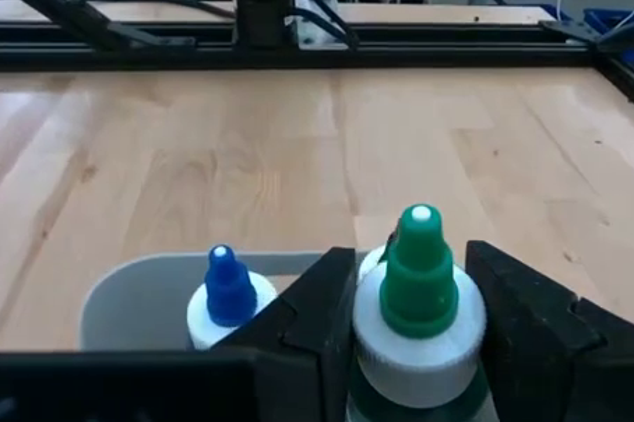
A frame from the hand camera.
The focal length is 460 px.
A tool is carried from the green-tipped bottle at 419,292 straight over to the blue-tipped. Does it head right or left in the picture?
Left.
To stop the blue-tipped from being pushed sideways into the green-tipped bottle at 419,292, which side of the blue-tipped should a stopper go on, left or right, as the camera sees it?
Right.
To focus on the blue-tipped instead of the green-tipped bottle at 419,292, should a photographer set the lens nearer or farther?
Farther.
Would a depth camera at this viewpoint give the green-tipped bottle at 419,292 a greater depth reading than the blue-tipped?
No.
